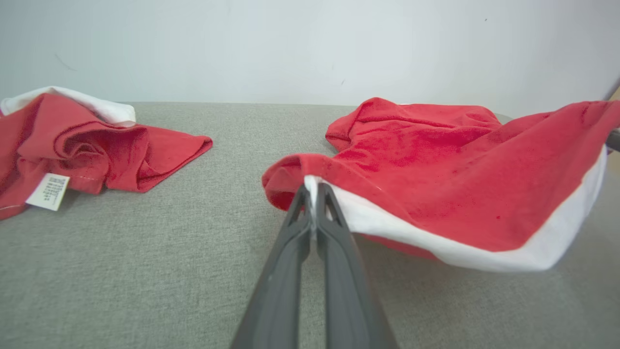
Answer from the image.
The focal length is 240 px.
(1) From where the camera stands, is the spot at <165, 196> or the spot at <348, 122> closer?
(A) the spot at <165, 196>
(B) the spot at <348, 122>
Solution: A
(2) From where the camera stands, is the spot at <164, 91> or the spot at <166, 19> closer?
(A) the spot at <164, 91>
(B) the spot at <166, 19>
Solution: B
(3) From where the camera stands, is the spot at <178, 268> or the spot at <187, 160> closer?
(A) the spot at <178, 268>
(B) the spot at <187, 160>
Solution: A
(4) please estimate depth for the spot at <183, 88>
(A) 19.2 inches
(B) 9.2 inches
Solution: A
(5) What is the Euclidean distance between the spot at <178, 268> and the spot at <183, 88>?
(A) 8.5 inches
(B) 17.6 inches
(C) 36.1 inches
Solution: B
(6) Now find how far the spot at <166, 19> is from the spot at <348, 122>.
(A) 11.2 inches
(B) 7.8 inches
(C) 15.9 inches
Solution: C
